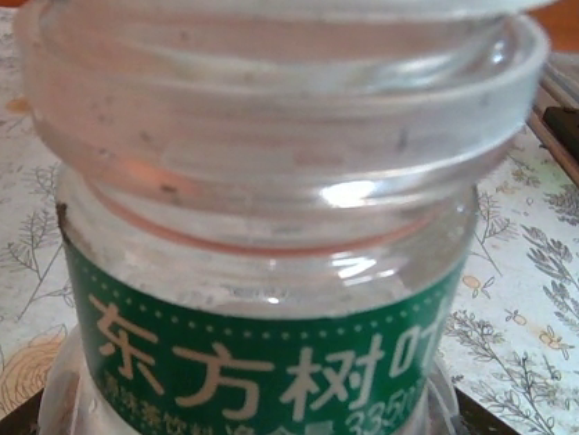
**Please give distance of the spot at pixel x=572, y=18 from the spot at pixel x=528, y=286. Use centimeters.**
48.1 cm

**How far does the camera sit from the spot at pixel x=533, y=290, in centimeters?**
26.7 cm

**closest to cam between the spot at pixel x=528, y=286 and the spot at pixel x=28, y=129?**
The spot at pixel x=528, y=286

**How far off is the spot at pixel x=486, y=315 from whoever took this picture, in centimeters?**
24.8 cm

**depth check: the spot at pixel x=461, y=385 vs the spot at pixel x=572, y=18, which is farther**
The spot at pixel x=572, y=18

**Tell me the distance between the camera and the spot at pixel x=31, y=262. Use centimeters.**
23.4 cm

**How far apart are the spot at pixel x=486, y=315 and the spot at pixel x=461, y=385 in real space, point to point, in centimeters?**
4.8 cm

